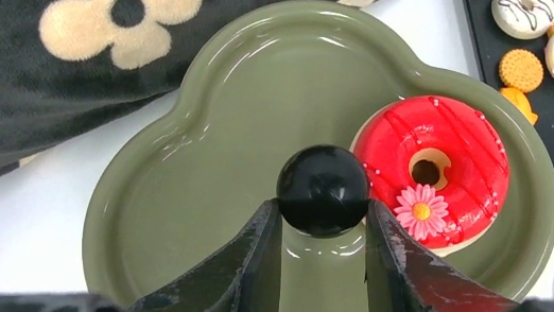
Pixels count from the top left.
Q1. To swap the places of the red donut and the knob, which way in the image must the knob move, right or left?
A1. right

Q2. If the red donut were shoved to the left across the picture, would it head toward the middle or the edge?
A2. the middle

